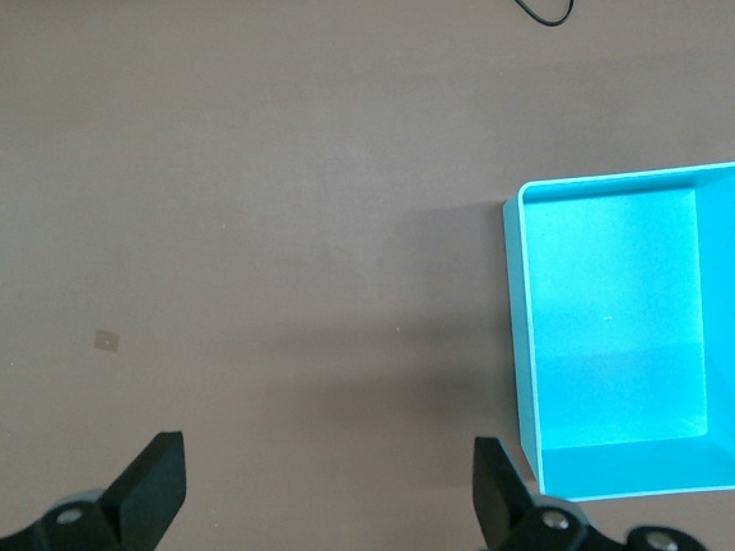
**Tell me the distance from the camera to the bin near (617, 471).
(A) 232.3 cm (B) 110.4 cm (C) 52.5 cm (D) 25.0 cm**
C

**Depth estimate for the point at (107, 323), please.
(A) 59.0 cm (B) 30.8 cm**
A

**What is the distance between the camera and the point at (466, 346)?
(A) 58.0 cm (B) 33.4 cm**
A

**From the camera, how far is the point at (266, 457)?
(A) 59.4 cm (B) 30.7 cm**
A

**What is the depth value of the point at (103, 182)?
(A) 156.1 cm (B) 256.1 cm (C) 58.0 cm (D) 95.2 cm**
C

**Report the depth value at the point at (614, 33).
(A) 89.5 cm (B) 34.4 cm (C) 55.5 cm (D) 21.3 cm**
C

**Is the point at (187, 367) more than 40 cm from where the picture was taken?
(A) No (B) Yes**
B

